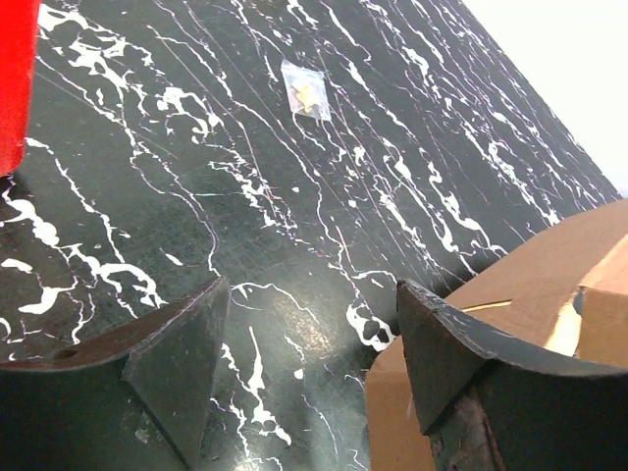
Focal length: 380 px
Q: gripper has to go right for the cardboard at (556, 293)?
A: yes
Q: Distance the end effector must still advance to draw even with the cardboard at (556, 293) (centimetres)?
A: ~0.6cm
